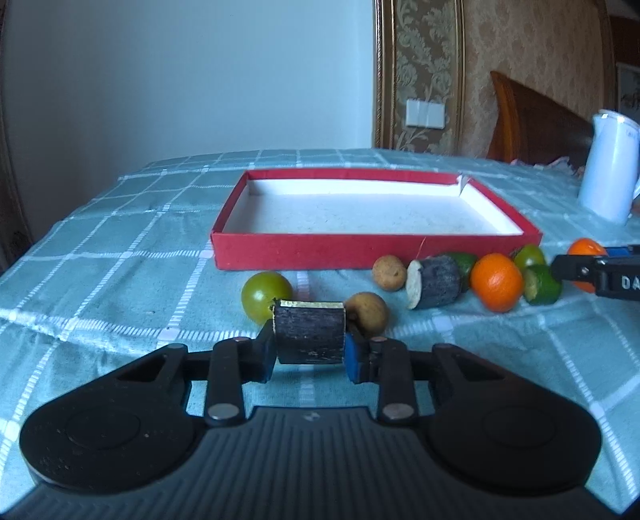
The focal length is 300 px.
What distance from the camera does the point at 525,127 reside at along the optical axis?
1014 millimetres

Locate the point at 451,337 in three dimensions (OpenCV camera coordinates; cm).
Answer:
(9.0, 5.4, 17.2)

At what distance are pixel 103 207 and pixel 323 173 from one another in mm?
342

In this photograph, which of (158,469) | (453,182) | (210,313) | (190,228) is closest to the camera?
(158,469)

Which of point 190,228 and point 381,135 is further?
point 381,135

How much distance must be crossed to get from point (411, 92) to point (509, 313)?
0.900 meters

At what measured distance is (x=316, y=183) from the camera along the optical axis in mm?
387

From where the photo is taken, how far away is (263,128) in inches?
33.44

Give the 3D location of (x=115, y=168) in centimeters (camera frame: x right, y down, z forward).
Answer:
(-60.3, -26.0, 75.0)

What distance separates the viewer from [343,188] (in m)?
0.390

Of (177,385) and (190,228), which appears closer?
(177,385)

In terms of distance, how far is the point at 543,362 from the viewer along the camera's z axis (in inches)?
5.63

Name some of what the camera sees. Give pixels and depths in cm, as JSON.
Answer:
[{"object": "dark cylinder", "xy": [309, 337], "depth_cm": 13.5}]

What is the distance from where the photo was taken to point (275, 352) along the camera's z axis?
0.429 feet

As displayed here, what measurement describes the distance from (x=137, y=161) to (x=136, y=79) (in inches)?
10.05

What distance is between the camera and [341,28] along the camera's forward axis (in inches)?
29.57

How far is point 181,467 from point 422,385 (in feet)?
0.430

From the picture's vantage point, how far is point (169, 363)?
0.080 meters
